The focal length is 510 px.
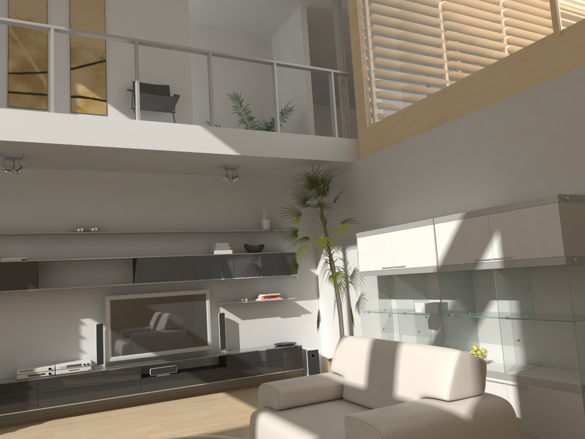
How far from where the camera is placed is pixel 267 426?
127 inches

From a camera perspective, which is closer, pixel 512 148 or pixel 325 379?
pixel 325 379

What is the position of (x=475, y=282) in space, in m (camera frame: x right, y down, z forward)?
(1.65, 0.57, 4.58)

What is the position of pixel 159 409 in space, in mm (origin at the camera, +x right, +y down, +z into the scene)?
(-1428, 2042, 5445)

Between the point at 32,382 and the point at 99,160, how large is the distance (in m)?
2.37

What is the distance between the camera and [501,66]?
4439 millimetres

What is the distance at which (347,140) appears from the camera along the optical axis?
20.7 ft

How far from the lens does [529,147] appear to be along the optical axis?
4.07 meters

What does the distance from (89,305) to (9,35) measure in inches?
125

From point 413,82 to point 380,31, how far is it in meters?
0.95

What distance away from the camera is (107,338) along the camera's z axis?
568 cm

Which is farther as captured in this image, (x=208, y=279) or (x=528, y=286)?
(x=208, y=279)

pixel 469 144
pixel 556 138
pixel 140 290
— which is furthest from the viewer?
pixel 140 290

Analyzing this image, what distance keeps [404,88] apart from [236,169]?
2.22 metres

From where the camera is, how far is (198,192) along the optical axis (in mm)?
6493

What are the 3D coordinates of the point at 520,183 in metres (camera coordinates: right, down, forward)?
(1.87, -0.30, 4.15)

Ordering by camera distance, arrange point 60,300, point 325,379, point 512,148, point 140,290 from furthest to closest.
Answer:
point 140,290 > point 60,300 > point 512,148 > point 325,379

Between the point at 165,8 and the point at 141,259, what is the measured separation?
3.32 meters

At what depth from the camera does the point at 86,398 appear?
532cm

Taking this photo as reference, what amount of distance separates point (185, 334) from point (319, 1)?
5.16 m

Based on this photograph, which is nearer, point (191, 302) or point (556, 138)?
point (556, 138)

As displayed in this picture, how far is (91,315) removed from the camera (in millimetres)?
5728

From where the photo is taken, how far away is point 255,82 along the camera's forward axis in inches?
328
